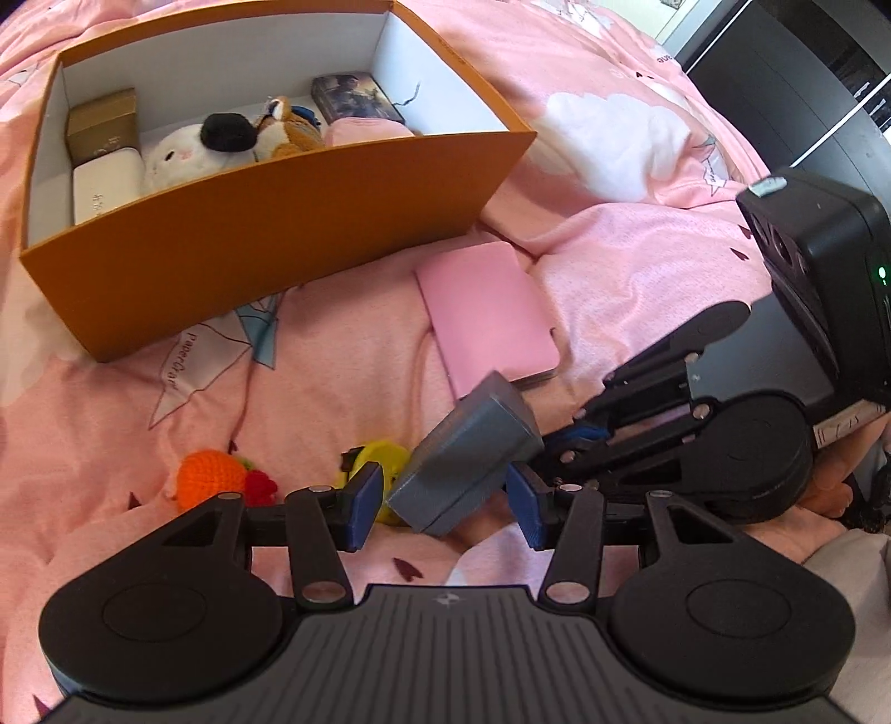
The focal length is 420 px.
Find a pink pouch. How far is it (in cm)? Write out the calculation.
Location: (487, 310)
Opposite edges: (435, 334), (543, 300)
Apparent size = √((543 - 435)² + (334 - 300)²) = 113 px
Actual size ≈ 7.9 cm
Distance from the camera = focal length · actual size / apparent size = 420 · 7.9 / 113 = 29.4 cm
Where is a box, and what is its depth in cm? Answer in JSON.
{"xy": [146, 270], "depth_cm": 15.7}
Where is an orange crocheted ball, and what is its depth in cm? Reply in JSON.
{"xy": [205, 473], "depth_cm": 18.0}
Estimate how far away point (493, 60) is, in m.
0.312
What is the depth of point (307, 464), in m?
0.229
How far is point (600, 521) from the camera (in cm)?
8.5
